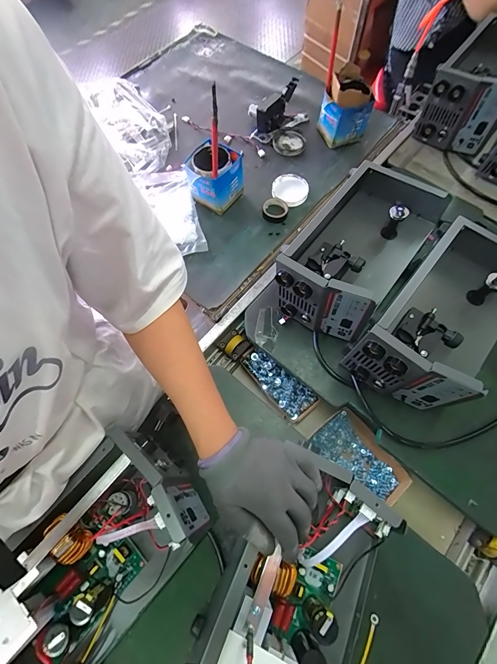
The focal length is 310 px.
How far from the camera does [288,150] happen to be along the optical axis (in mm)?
787

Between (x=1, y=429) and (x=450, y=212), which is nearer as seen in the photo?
(x=1, y=429)

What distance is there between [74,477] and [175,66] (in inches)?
43.52

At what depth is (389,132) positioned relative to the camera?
799 millimetres

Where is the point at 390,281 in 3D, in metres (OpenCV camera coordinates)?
(0.268, -0.095, 0.585)

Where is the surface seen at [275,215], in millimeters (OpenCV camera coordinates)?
(62, -268, 718)

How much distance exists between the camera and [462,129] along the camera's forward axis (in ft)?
2.445

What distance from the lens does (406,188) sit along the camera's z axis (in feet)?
1.819

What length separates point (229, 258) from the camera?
26.78 inches

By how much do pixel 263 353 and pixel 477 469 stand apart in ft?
1.376

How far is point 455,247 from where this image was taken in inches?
21.92

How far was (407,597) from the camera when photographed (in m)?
0.460

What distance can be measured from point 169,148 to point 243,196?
230mm

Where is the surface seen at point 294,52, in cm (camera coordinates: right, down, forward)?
(28.0, -168.4, 187.7)

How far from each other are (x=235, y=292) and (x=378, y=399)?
0.350m

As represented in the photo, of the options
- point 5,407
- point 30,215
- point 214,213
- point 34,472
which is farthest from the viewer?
point 214,213

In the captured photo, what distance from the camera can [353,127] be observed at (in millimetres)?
760

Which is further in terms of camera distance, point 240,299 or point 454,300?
point 240,299

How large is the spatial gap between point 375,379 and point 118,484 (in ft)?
1.402

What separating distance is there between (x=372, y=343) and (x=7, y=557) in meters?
0.491

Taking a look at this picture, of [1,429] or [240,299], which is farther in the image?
[240,299]

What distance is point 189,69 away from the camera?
0.924 metres

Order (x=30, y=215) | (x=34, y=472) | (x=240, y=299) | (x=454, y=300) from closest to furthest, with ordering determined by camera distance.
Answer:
1. (x=30, y=215)
2. (x=34, y=472)
3. (x=454, y=300)
4. (x=240, y=299)
